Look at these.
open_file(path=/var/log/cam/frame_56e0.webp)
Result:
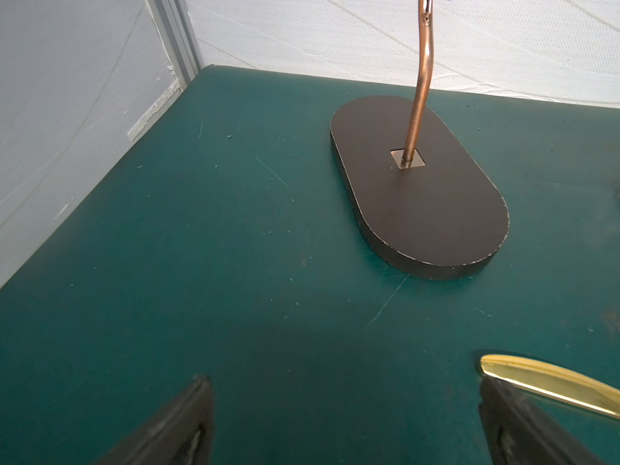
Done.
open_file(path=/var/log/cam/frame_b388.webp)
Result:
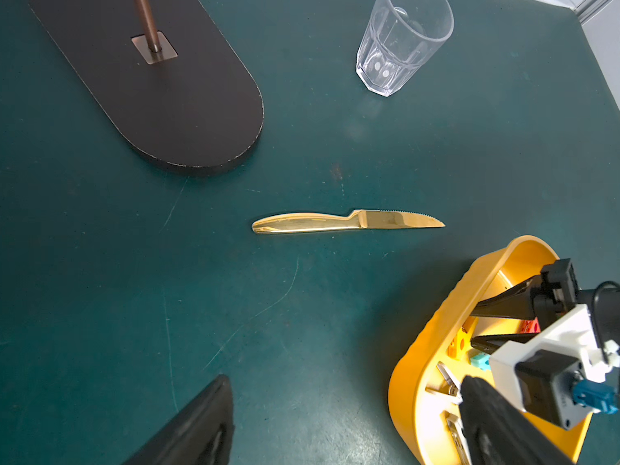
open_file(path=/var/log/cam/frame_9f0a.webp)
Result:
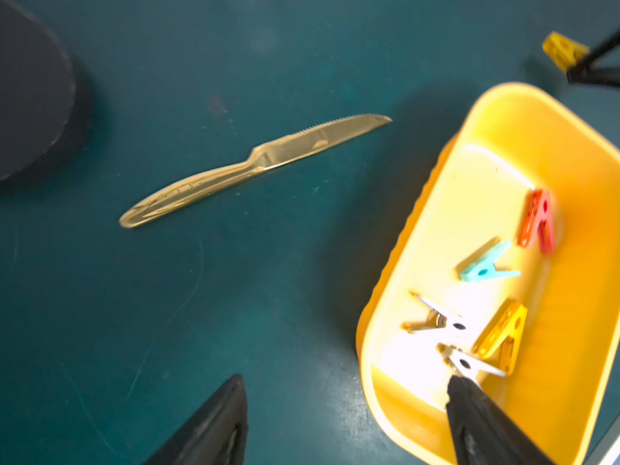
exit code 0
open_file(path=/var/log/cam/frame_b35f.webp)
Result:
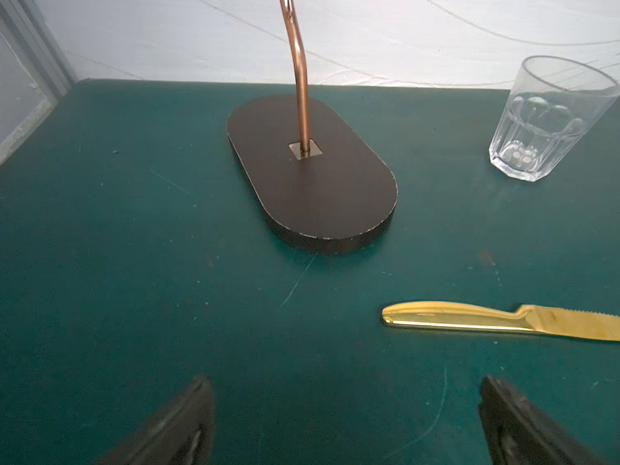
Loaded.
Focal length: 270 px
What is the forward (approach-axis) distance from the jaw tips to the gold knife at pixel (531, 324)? 81 millimetres
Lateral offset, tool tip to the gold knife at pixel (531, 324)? 124 millimetres right
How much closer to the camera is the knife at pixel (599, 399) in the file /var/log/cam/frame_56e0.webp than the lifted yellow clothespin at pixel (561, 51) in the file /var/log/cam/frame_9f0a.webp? 113 millimetres
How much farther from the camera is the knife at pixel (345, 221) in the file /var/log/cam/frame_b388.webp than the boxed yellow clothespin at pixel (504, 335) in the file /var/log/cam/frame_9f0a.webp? 47 millimetres
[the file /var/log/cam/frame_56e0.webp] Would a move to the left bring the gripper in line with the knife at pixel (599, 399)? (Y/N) N
